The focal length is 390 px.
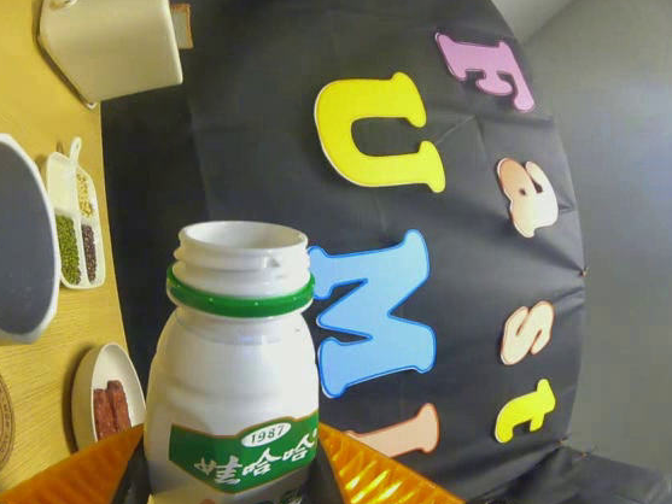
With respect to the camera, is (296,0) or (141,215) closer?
(141,215)

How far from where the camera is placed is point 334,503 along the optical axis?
8.6cm

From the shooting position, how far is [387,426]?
861 mm

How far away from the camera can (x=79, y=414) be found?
0.822ft

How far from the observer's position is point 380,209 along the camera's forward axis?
88.9cm

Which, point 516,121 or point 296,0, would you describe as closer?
point 296,0

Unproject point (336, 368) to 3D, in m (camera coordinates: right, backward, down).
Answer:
(0.009, -0.825, 0.286)

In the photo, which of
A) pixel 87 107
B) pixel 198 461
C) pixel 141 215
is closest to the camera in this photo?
pixel 198 461

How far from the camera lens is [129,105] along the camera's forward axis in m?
0.715

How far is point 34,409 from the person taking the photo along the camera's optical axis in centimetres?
20.7

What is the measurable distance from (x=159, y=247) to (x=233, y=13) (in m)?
0.711

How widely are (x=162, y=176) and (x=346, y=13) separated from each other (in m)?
0.747

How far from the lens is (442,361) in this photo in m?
0.919

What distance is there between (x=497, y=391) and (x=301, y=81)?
1.039 metres

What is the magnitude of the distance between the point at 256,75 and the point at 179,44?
328mm

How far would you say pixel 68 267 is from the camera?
323 mm

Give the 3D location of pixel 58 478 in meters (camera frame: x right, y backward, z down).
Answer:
(-0.073, -0.073, 0.075)

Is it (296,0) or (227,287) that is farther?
(296,0)

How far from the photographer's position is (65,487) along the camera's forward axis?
70mm

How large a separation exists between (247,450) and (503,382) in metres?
1.088

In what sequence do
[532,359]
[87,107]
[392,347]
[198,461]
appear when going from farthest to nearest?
[532,359]
[392,347]
[87,107]
[198,461]

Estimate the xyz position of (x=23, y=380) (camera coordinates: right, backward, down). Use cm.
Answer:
(-22.1, -20.7, 10.8)

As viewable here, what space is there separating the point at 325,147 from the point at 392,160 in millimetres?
169
